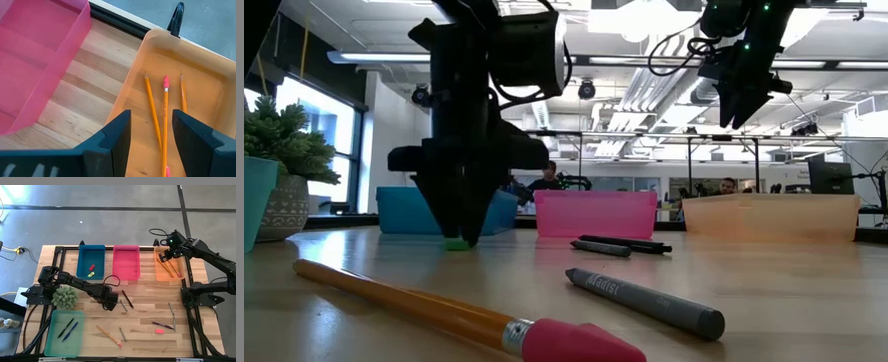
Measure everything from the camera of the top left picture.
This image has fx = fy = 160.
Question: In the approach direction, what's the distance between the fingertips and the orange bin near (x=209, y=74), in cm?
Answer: 21.2

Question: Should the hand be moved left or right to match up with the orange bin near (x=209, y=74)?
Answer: right

